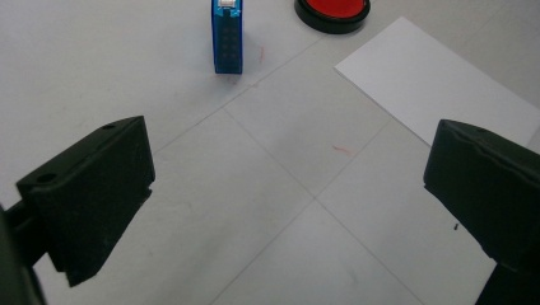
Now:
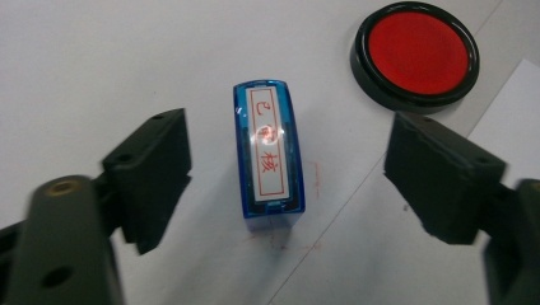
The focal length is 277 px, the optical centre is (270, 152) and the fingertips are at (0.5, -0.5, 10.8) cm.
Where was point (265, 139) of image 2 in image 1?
out of view
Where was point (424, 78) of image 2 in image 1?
[337, 8]
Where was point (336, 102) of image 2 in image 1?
[281, 22]
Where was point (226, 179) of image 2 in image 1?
[205, 50]
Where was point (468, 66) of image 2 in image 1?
[363, 2]
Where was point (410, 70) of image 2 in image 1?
[329, 4]
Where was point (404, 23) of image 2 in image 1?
out of view
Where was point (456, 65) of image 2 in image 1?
[357, 3]
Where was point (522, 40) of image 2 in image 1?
[403, 7]
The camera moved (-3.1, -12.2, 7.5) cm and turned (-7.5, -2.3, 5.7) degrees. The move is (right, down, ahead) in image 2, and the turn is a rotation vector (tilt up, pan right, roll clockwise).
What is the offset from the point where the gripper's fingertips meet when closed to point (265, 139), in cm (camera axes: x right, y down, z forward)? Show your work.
In image 1: out of view, so can't triangulate
Estimated depth ≈ 8.8 cm
Right of the camera = (x − centre x) × depth ÷ focal length = (265 − 270) × 8.8 ÷ 277 = -0.2 cm
Down from the camera = (y − centre y) × depth ÷ focal length = (139 − 152) × 8.8 ÷ 277 = -0.4 cm
From the fingertips = (right, down, depth) − fingertips = (-0.2, -0.4, 8.8) − (0.5, -0.5, 10.8) = (-0.7, 0.1, -2.0) cm
Is that point where the fingertips would close? yes
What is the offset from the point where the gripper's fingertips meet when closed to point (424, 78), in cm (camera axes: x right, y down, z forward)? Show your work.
In image 1: (337, 8)
Lens distortion: small
Corrected for the turn = (337, 8) rotated by (7.5, 2.3, -5.7) degrees = (337, -51)
Disparity in y = -51 − 78 = -129 px
Pixels from centre = -51 − 152 = -203 px
Depth = (focal length × move down − pixels from centre × move ahead) ÷ disparity = (277 × (-12.2) − (-203) × 7.5) ÷ (-129) = (-3379.4 − (-1522.5)) ÷ (-129) = -1856.9 ÷ (-129) = 14.4 cm
Right of the camera = (x − centre x) × depth ÷ focal length = (424 − 270) × 14.4 ÷ 277 = 8.0 cm
Down from the camera = (y − centre y) × depth ÷ focal length = (78 − 152) × 14.4 ÷ 277 = -3.8 cm
From the fingertips = (right, down, depth) − fingertips = (8.0, -3.8, 14.4) − (0.5, -0.5, 10.8) = (7.5, -3.3, 3.6) cm
Is that point where the fingertips would close? no
